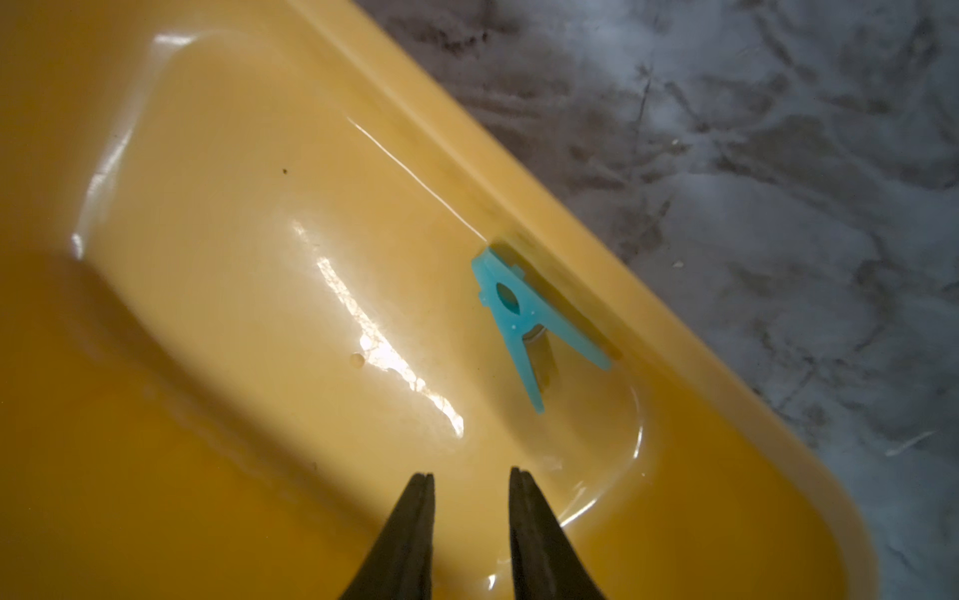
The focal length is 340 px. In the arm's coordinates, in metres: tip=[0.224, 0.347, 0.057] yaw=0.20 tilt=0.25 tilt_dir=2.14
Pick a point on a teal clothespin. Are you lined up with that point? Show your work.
Teal clothespin: pixel (530, 321)
Spot straight below the gripper: (483, 414)
Offset right in the image ≈ 0.016 m
Offset up in the image ≈ 0.039 m
Image right, in the arm's axes = (cos(yaw), sin(yaw)) = (cos(0.20), sin(0.20)) = (0.980, 0.199)
Image up, in the arm's axes = (-sin(yaw), cos(yaw)) = (-0.199, 0.980)
Move = offset right × image right + offset up × image up = 0.016 × (0.980, 0.199) + 0.039 × (-0.199, 0.980) = (0.008, 0.041) m
Target = tip + move = (0.224, 0.347) + (0.008, 0.041) = (0.232, 0.388) m
Length of the move = √(0.008² + 0.041²) = 0.042 m
Lined up (within 0.02 m)? 0.042 ≥ 0.02, so no
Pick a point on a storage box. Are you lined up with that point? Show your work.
Storage box: pixel (233, 259)
Spot straight below the gripper: (483, 414)
Offset right in the image ≈ -0.091 m
Offset up in the image ≈ 0.055 m
Image right, in the arm's axes = (cos(yaw), sin(yaw)) = (cos(0.20), sin(0.20)) = (0.980, 0.199)
Image up, in the arm's axes = (-sin(yaw), cos(yaw)) = (-0.199, 0.980)
Move = offset right × image right + offset up × image up = -0.091 × (0.980, 0.199) + 0.055 × (-0.199, 0.980) = (-0.100, 0.036) m
Target = tip + move = (0.224, 0.347) + (-0.100, 0.036) = (0.124, 0.383) m
Length of the move = √((-0.100)² + 0.036²) = 0.106 m
Lined up (within 0.02 m)? 0.106 ≥ 0.02, so no
